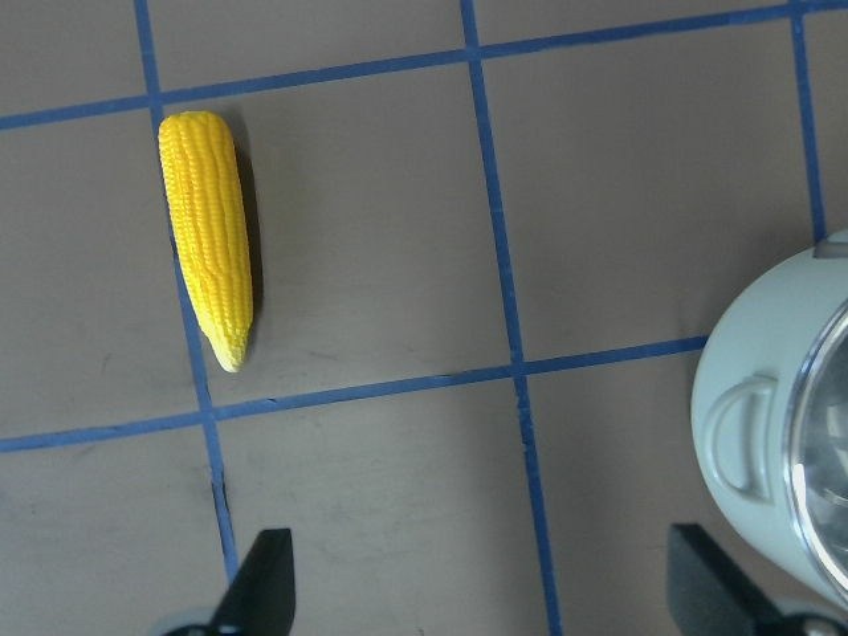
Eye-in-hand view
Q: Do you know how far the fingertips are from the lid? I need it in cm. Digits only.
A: 29.8
